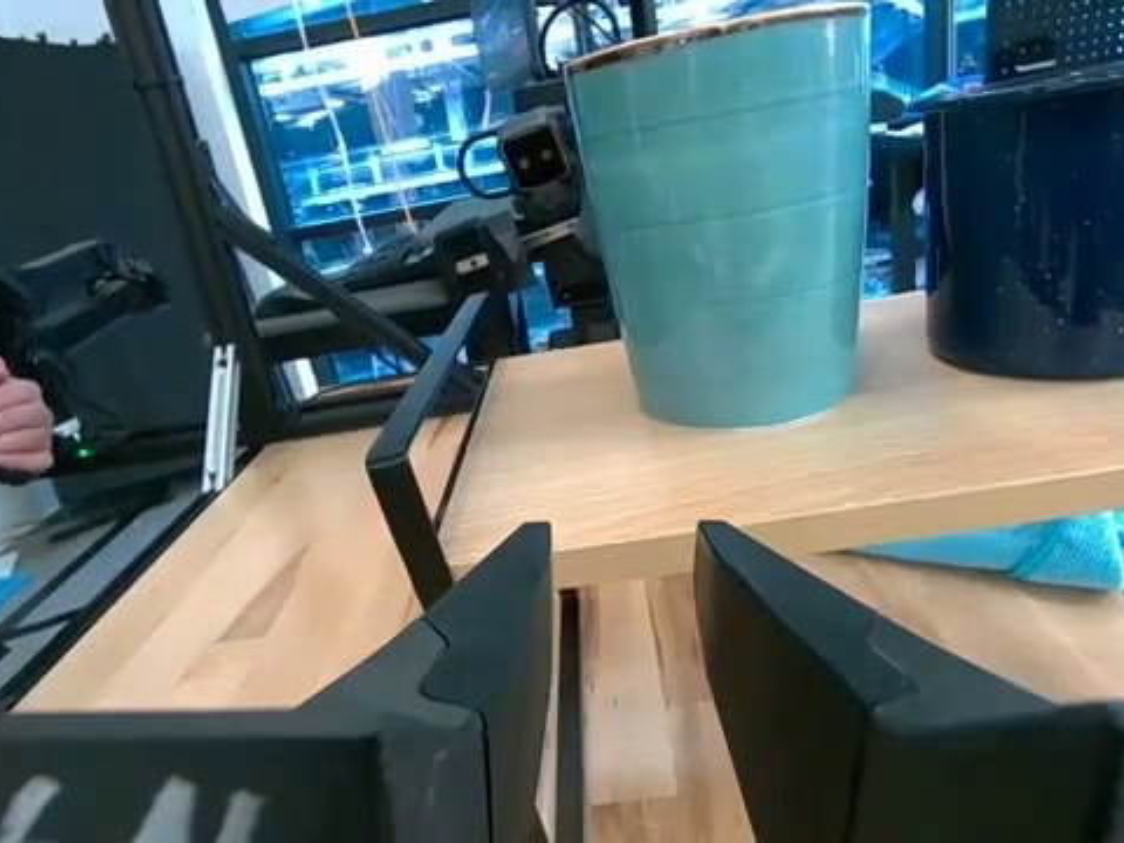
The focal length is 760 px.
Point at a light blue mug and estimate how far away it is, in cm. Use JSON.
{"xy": [720, 108], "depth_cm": 20.4}
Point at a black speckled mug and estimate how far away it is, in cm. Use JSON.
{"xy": [1090, 162], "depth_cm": 21.0}
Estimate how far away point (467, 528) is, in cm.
21.8
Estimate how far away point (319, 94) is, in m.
3.344
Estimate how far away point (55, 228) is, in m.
2.846
